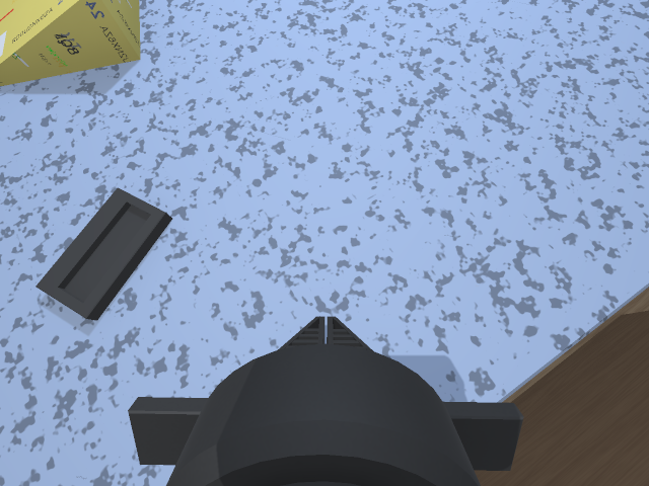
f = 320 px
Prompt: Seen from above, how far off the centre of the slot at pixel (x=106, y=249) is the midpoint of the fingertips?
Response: approximately 0.14m

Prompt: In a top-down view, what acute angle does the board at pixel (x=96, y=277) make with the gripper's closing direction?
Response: approximately 63°

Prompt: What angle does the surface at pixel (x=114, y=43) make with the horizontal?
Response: approximately 90°

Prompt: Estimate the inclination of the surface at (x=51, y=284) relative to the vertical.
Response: approximately 90°

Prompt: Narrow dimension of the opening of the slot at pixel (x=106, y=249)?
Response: approximately 0.02m

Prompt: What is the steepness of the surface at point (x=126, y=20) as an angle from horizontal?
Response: approximately 90°

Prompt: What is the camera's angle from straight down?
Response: approximately 20°

